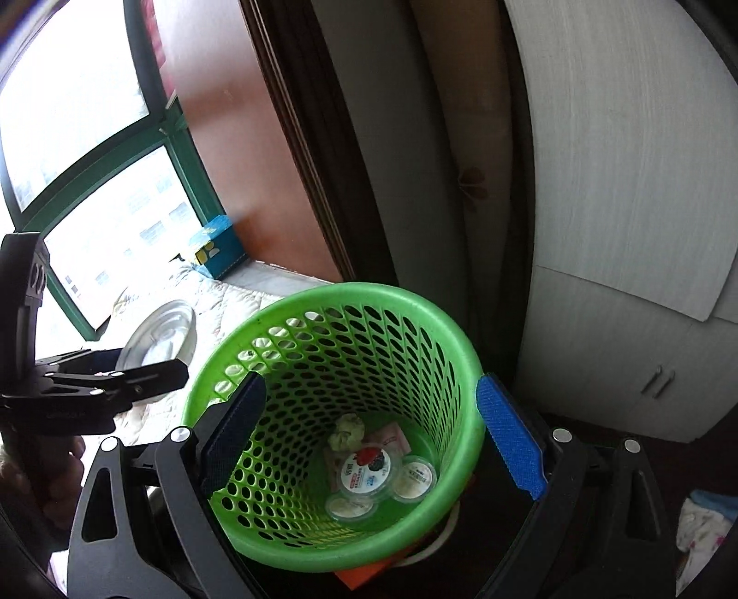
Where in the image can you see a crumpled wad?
(346, 433)

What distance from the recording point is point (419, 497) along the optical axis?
0.293m

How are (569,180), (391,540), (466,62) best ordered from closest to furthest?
(391,540), (569,180), (466,62)

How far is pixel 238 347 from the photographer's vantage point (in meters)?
0.289

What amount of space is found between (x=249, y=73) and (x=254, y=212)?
24.0 cm

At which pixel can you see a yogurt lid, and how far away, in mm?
(367, 469), 341 mm

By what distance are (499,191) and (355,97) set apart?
0.329 m

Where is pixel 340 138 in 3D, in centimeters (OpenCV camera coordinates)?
(-3.7, -19.1, 30.2)

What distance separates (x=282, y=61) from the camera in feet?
0.694

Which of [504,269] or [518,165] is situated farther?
[504,269]

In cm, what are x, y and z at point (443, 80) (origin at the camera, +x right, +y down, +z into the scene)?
(12.7, -38.3, 38.2)

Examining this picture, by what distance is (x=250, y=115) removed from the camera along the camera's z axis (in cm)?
27.1

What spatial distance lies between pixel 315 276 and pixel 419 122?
33.3cm

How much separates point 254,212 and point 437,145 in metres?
0.363

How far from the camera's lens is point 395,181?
0.412 meters

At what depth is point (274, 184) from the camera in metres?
0.339

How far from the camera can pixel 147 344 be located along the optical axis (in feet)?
0.609

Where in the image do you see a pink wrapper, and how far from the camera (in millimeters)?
[392, 437], 377 millimeters

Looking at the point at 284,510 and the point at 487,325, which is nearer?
the point at 284,510

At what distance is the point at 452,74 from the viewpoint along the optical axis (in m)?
0.364

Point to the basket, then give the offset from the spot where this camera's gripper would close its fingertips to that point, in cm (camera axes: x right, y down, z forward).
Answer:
[415, 303], offset (3.8, -3.1, 12.7)
